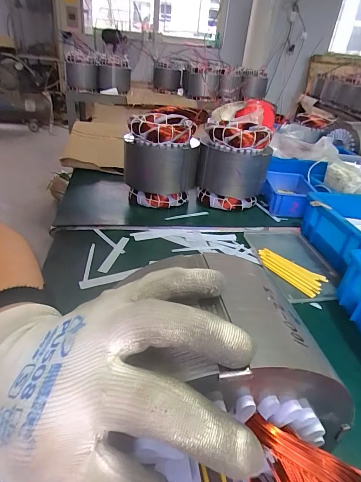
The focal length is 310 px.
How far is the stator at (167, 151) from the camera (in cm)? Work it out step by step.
Endpoints: (162, 107), (162, 208)
True size: about 20.9 cm
Apparent size = 208 - 107 = 101 px
Distance = focal length * true size / apparent size = 310 * 20.9 / 101 = 64.1 cm
